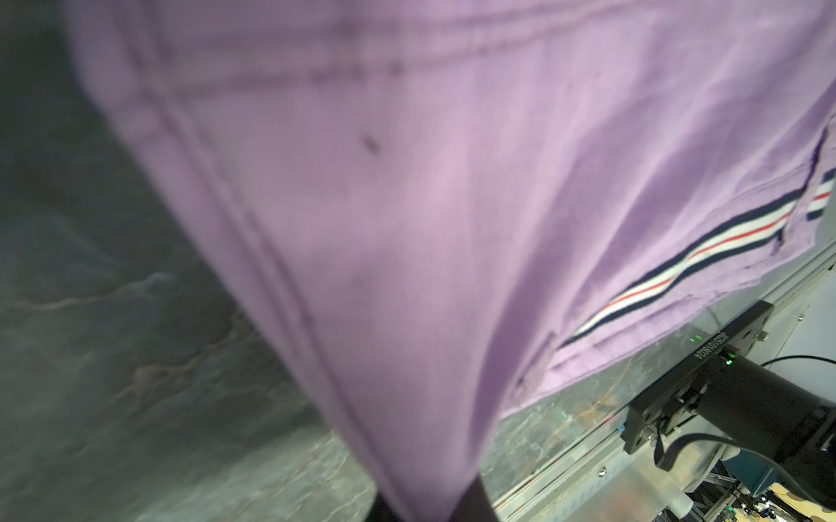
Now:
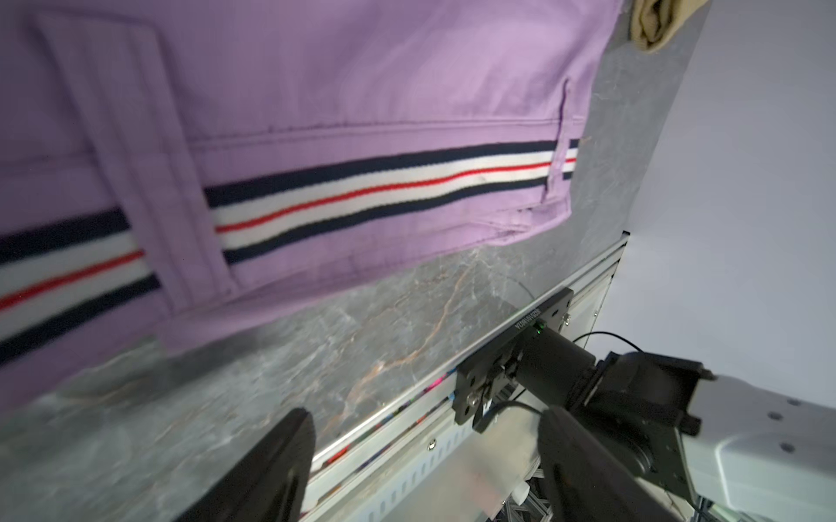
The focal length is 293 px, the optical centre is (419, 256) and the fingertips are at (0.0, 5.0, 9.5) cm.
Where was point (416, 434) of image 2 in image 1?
[586, 462]
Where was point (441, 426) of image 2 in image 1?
[611, 455]
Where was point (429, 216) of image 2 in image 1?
[652, 306]
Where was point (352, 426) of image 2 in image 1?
[543, 464]
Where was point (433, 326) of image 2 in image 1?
[616, 378]
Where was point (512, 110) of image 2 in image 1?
[754, 178]
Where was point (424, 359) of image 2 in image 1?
[605, 405]
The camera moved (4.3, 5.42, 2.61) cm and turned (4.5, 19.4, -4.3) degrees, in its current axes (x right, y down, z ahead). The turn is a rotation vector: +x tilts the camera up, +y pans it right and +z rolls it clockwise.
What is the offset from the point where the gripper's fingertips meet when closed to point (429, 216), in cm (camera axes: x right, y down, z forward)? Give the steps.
Match in image 1: (652, 306)
Lens distortion: small
Without the rotation = (652, 306) rotated by (-4.5, -19.4, 4.3) degrees = (519, 331)
Parallax in y = 331 - 216 = 115 px
Pixels from centre = 331 - 256 = 75 px
Depth = (focal length * move down - pixels from centre * move ahead) / parallax = (293 * 5.42 - 75 * 2.61) / 115 = (1588.06 - 195.75) / 115 = 1392.31 / 115 = 12.1 cm
Right of the camera = (x - centre x) * depth / focal length = (429 - 419) * 12.1 / 293 = 0.4 cm
Down from the camera = (y - centre y) * depth / focal length = (216 - 256) * 12.1 / 293 = -1.7 cm
From the fingertips = (right, down, depth) - fingertips = (0.4, -1.7, 12.1) - (0.0, 5.0, 9.5) = (0.4, -6.7, 2.6) cm
Between the fingers? no
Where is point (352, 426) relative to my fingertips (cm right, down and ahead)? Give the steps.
Match in image 1: (543, 464)
Lens distortion: small
Without the rotation = (543, 464) rotated by (-4.5, -19.4, 4.3) degrees = (425, 489)
Parallax in x = 425 - 352 = 73 px
Pixels from centre = 425 - 419 = 6 px
Depth = (focal length * move right - pixels from centre * move ahead) / parallax = (293 * 4.3 - 6 * 2.61) / 73 = (1259.9 - 15.66) / 73 = 1244.24 / 73 = 17.0 cm
Right of the camera ≈ -3.9 cm
Down from the camera ≈ 9.3 cm
From the fingertips = (right, down, depth) - fingertips = (-3.9, 9.3, 17.0) - (0.0, 5.0, 9.5) = (-3.9, 4.3, 7.5) cm
Between the fingers? no
